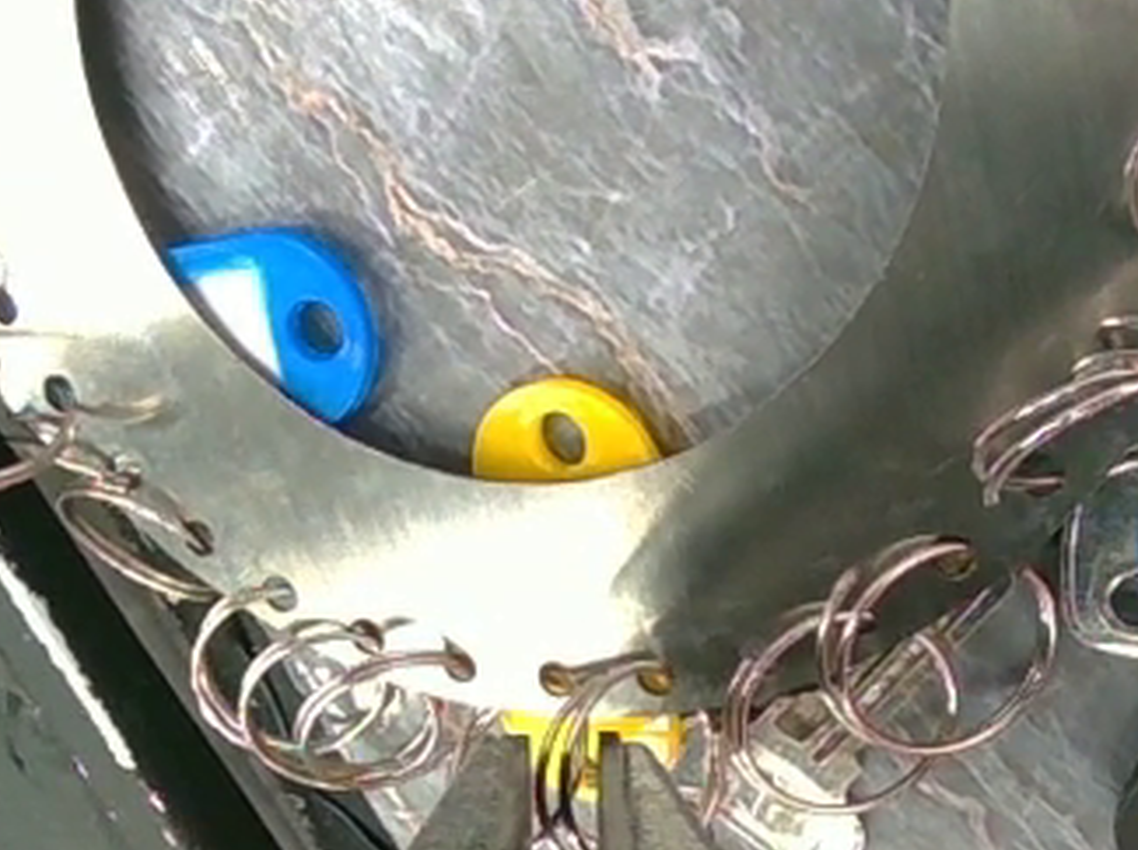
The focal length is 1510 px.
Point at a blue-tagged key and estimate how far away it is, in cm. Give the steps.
Location: (274, 285)
Edges: (222, 236), (376, 390)
Size in pixels = √((376 - 222)² + (390 - 236)²) = 218 px
Actual size ≈ 2.2 cm
Distance from the camera = focal length · actual size / size in pixels = 1510 · 2.2 / 218 = 15.2 cm
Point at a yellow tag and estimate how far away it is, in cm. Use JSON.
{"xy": [561, 431], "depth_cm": 15.7}
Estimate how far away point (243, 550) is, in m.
0.171
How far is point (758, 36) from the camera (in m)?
0.135
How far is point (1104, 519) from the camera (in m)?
0.142
